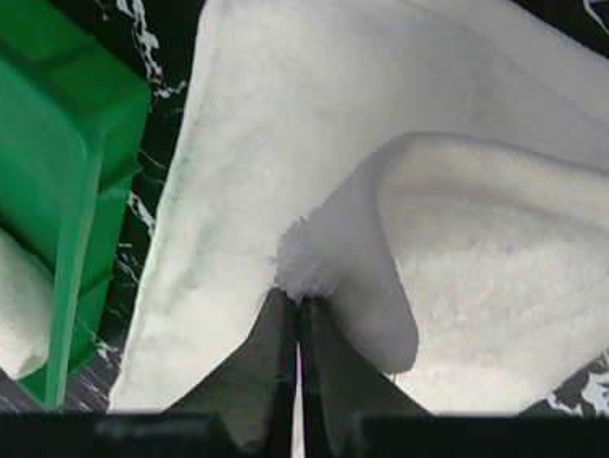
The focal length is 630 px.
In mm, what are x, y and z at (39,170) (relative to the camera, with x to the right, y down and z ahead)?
(-184, -41, 437)

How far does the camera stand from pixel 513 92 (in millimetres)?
221

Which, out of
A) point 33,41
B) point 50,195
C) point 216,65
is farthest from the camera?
point 50,195

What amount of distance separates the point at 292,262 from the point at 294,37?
14.3 cm

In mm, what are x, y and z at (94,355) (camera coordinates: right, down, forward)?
(-196, 118, 588)

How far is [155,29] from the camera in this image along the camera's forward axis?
30.7 centimetres

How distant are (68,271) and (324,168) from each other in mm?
176

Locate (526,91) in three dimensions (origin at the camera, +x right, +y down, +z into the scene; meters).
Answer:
(0.077, -0.048, 0.218)

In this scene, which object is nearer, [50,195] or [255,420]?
[255,420]

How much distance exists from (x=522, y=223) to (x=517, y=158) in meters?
0.02

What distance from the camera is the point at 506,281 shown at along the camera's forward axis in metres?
0.21

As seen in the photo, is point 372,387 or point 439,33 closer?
point 372,387

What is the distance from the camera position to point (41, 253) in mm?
518

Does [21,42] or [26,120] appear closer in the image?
[21,42]

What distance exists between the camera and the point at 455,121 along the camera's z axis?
0.775 feet

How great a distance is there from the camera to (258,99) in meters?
0.28

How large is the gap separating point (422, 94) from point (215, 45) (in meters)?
0.10

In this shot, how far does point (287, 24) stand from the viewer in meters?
0.25

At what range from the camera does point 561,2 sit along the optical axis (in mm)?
199

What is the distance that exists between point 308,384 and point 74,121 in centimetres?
22.6

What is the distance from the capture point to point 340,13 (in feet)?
0.77

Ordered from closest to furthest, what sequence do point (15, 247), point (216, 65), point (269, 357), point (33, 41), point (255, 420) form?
1. point (255, 420)
2. point (269, 357)
3. point (216, 65)
4. point (33, 41)
5. point (15, 247)
